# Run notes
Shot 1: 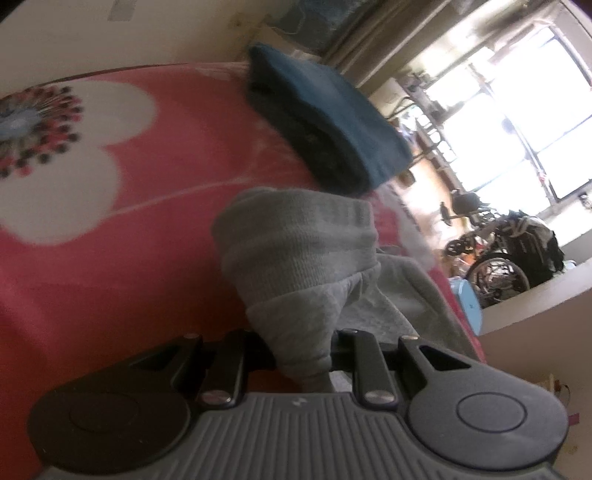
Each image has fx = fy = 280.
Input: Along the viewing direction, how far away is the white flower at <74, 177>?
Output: 5.2 inches
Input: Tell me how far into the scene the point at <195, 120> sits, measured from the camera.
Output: 8.3 inches
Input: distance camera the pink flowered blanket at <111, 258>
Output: 5.2 inches
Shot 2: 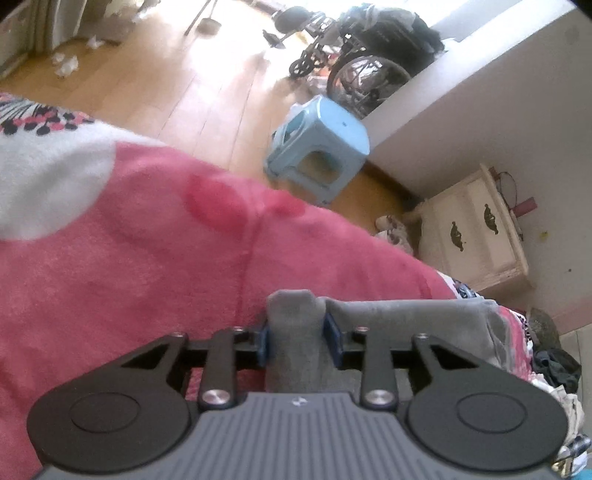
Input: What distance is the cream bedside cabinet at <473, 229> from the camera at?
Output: 41.4 inches
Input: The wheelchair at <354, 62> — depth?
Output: 48.1 inches
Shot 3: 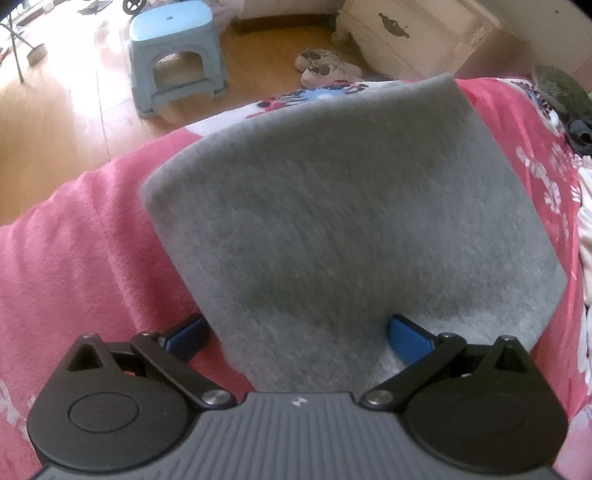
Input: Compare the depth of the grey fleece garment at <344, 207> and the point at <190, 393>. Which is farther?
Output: the grey fleece garment at <344, 207>
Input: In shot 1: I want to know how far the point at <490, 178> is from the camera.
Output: 90.5 inches
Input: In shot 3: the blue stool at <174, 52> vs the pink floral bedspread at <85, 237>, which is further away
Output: the blue stool
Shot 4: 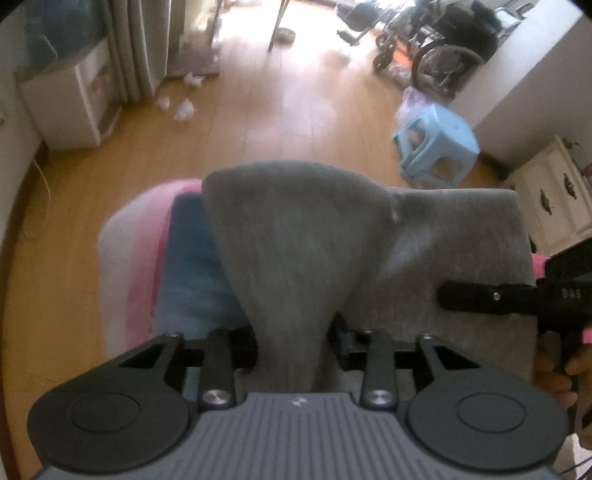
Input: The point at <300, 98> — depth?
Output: 43.6 inches
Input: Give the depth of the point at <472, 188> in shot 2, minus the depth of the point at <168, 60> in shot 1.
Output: 10.0 inches
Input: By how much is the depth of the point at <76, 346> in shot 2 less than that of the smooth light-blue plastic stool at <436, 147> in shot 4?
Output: 32.5 inches
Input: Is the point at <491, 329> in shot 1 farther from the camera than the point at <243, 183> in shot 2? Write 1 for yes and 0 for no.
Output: 1
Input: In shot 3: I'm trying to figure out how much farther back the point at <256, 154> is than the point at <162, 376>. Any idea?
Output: 2.3 inches
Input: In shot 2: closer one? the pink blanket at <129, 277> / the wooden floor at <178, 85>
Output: the pink blanket
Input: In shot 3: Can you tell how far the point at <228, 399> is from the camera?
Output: 2.4 inches
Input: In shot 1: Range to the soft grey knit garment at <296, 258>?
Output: 3.9 inches
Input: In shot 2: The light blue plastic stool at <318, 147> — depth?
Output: 33.9 inches
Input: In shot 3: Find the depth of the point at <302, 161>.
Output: 5.4 inches
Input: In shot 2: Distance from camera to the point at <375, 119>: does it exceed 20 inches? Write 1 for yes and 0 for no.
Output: 1
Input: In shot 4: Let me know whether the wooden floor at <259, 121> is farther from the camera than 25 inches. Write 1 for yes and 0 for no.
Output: 1
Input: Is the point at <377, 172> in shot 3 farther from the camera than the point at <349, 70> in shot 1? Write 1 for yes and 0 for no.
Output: 0
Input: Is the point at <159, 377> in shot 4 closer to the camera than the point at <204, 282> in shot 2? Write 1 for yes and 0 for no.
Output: 1
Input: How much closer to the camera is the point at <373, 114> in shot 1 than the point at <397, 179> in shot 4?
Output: 29.1 inches
